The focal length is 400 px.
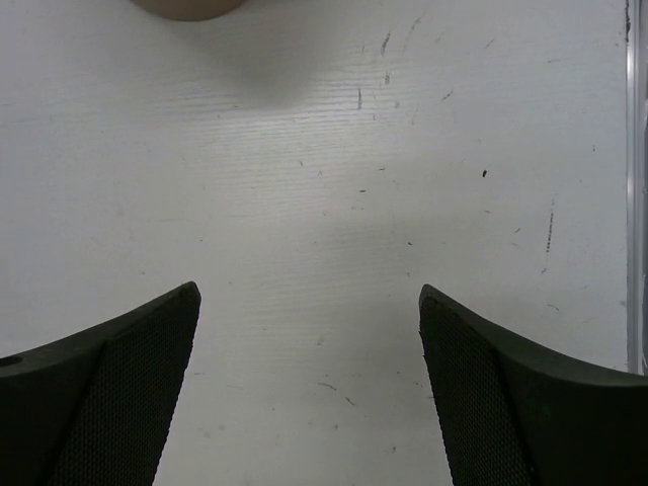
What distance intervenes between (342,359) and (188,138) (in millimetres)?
219

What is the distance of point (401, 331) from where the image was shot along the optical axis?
31.7 centimetres

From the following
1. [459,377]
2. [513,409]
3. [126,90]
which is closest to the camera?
[513,409]

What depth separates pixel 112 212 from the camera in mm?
333

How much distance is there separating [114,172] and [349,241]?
204 millimetres

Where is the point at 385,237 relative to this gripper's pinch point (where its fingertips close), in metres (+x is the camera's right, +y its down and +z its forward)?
(0.054, -0.026, 0.160)

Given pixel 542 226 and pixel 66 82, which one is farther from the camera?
pixel 66 82

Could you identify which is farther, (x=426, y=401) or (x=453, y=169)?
(x=426, y=401)

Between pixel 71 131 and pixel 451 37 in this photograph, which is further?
pixel 71 131

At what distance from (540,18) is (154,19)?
0.952 ft

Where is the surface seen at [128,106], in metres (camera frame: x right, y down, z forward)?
(-0.160, -0.116, 0.321)

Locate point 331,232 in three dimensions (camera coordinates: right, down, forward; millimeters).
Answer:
(6, -13, 314)

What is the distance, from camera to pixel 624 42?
10.83 inches

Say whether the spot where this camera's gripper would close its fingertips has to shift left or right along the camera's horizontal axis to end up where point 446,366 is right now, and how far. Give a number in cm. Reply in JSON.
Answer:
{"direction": "right", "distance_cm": 4.2}

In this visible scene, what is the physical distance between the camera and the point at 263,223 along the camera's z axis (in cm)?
32.0

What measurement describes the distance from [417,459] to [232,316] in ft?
0.641

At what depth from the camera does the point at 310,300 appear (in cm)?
32.3

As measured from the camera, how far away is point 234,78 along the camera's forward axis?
309 millimetres

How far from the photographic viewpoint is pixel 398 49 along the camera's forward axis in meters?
0.292

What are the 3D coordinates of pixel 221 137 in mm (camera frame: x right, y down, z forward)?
(-82, -89, 315)

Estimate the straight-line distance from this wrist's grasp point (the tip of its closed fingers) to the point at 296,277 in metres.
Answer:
0.173

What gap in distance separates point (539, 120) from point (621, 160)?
0.065 metres

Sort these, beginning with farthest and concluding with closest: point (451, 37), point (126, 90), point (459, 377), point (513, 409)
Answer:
point (126, 90)
point (451, 37)
point (459, 377)
point (513, 409)

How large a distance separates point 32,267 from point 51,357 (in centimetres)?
33.7

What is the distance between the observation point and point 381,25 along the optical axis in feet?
0.957

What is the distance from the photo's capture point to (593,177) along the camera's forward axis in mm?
287

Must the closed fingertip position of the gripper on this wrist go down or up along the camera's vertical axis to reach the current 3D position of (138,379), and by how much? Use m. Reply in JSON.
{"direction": "down", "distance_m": 0.017}
